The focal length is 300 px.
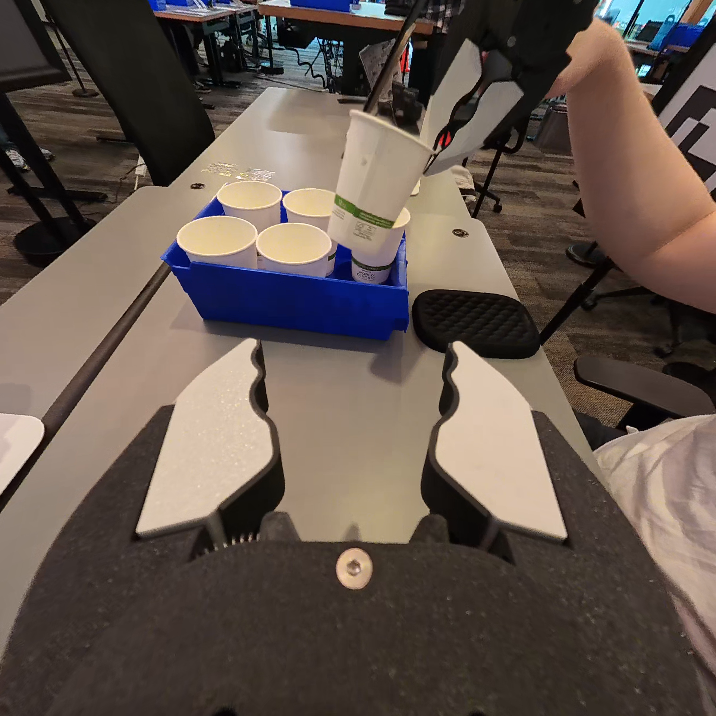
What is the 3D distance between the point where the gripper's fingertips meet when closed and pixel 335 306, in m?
0.236

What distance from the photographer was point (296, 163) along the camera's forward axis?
0.890 meters

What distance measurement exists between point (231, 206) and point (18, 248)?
1843 millimetres

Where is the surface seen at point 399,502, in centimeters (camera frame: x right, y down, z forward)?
(4.1, 14.0, 29.1)

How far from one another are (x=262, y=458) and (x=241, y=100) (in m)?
5.084

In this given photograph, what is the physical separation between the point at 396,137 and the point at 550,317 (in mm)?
1685

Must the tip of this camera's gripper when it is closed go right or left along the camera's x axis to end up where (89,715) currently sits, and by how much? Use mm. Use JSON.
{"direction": "left", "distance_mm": 31}

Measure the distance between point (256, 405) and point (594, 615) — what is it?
0.277 ft

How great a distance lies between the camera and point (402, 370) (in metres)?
0.396

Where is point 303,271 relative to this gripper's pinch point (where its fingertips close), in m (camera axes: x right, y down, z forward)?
(-0.063, -0.094, 0.207)

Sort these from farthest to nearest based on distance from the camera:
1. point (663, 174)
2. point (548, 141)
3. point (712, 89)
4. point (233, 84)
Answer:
point (233, 84), point (548, 141), point (712, 89), point (663, 174)

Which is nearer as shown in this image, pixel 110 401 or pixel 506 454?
pixel 506 454

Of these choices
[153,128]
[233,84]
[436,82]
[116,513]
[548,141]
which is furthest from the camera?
[233,84]

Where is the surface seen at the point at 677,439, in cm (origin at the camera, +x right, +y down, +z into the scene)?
(38.2, 9.8, 36.0)

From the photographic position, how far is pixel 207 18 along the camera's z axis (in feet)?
9.201

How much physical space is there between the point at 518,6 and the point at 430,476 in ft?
1.094

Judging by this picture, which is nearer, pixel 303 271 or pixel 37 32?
pixel 303 271

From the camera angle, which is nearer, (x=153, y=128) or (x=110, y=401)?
(x=110, y=401)

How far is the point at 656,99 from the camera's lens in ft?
1.836

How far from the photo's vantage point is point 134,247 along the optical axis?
0.513m

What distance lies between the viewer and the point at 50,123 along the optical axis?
8.863 ft

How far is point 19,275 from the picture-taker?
57.42 inches

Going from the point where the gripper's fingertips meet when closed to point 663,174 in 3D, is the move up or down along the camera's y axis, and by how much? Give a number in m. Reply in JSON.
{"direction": "up", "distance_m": 0.177}

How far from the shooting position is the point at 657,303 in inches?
69.87

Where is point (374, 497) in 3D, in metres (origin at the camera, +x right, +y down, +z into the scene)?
(0.016, 0.136, 0.292)

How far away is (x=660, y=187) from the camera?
0.307m

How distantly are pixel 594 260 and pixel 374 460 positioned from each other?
2.376 m
